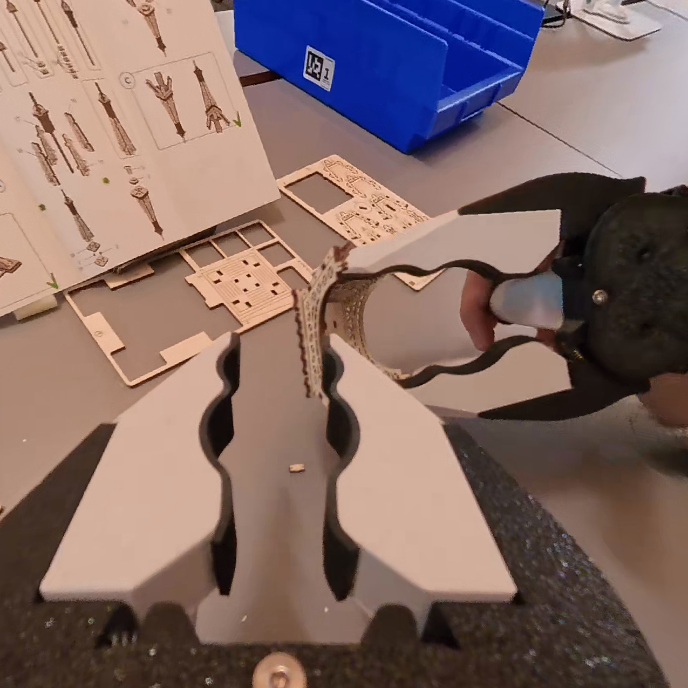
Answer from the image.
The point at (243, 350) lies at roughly 11.2 inches from the camera.
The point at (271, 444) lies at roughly 9.8 inches from the camera.
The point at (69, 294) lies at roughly 10.7 inches from the camera.
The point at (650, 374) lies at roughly 8.0 inches from the camera.
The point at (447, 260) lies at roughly 7.7 inches from the camera.
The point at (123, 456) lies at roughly 3.1 inches from the camera.
